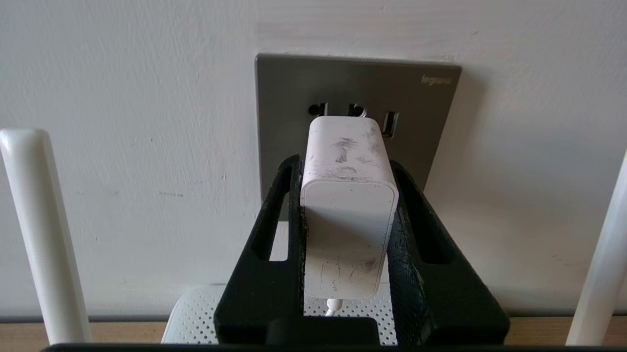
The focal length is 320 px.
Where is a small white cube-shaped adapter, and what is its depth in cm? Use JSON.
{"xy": [349, 192], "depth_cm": 9.6}
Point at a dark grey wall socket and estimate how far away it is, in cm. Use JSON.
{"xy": [395, 92], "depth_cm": 14.1}
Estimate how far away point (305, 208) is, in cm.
10.0
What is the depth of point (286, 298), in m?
0.068
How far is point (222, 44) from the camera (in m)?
0.136
